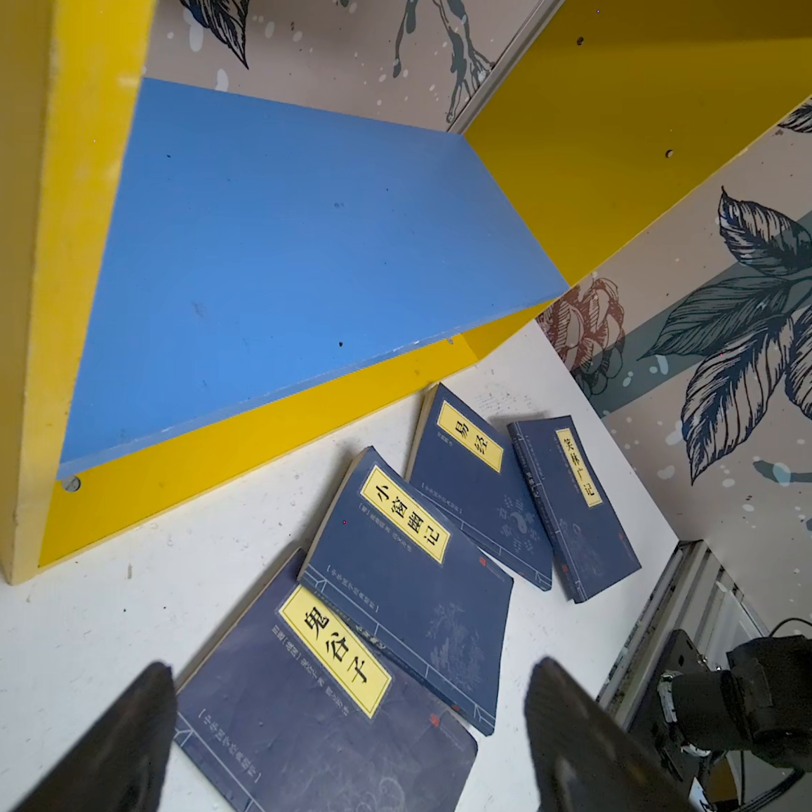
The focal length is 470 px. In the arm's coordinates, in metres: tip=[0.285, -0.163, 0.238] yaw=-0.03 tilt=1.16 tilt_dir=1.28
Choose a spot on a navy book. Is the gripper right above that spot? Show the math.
Navy book: pixel (326, 744)
Going straight down, the gripper lands at: (128, 746)
Offset right in the image ≈ 0.116 m
Offset up in the image ≈ 0.002 m
Image right, in the arm's axes = (cos(yaw), sin(yaw)) = (cos(-0.03), sin(-0.03)) = (1.000, -0.030)
Image up, in the arm's axes = (-sin(yaw), cos(yaw)) = (0.030, 1.000)
Move = offset right × image right + offset up × image up = 0.116 × (1.000, -0.030) + 0.002 × (0.030, 1.000) = (0.116, -0.001) m
Target = tip + move = (0.285, -0.163) + (0.116, -0.001) = (0.401, -0.164) m
Length of the move = √(0.116² + (-0.001)²) = 0.116 m
Lined up (within 0.02 m)? 0.116 ≥ 0.02, so no
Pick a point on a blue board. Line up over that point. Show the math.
Blue board: pixel (317, 241)
Going straight down, the gripper lands at: (128, 746)
Offset right in the image ≈ 0.026 m
Offset up in the image ≈ 0.242 m
Image right, in the arm's axes = (cos(yaw), sin(yaw)) = (cos(-0.03), sin(-0.03)) = (1.000, -0.030)
Image up, in the arm's axes = (-sin(yaw), cos(yaw)) = (0.030, 1.000)
Move = offset right × image right + offset up × image up = 0.026 × (1.000, -0.030) + 0.242 × (0.030, 1.000) = (0.033, 0.241) m
Target = tip + move = (0.285, -0.163) + (0.033, 0.241) = (0.318, 0.078) m
Length of the move = √(0.033² + 0.241²) = 0.243 m
Lined up before moving (within 0.02 m)? 0.243 ≥ 0.02, so no
